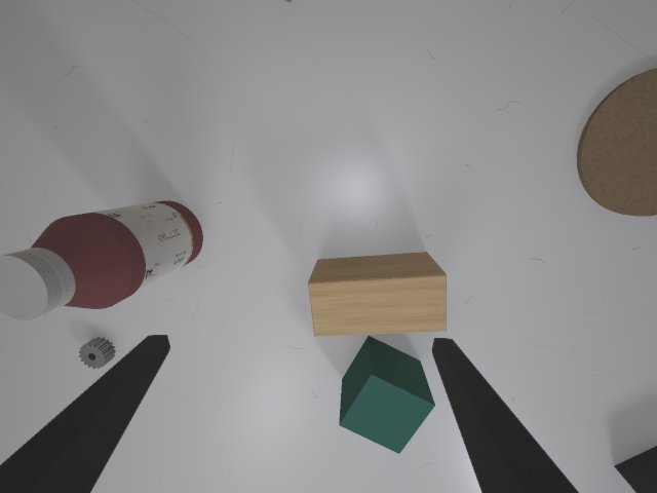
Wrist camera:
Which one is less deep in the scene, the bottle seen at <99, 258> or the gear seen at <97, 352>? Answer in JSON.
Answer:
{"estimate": "bottle"}
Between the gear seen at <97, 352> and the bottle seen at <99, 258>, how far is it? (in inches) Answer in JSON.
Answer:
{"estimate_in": 6.4}
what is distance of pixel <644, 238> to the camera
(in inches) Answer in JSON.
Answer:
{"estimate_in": 8.1}
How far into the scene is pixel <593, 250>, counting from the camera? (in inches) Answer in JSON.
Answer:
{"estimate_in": 8.3}
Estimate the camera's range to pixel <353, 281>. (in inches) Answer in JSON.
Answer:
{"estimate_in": 7.0}
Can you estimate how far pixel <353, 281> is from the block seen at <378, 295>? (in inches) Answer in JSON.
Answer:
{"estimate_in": 0.7}
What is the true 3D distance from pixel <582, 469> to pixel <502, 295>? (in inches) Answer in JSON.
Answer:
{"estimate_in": 7.2}
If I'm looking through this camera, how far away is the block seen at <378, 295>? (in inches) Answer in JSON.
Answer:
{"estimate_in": 7.1}
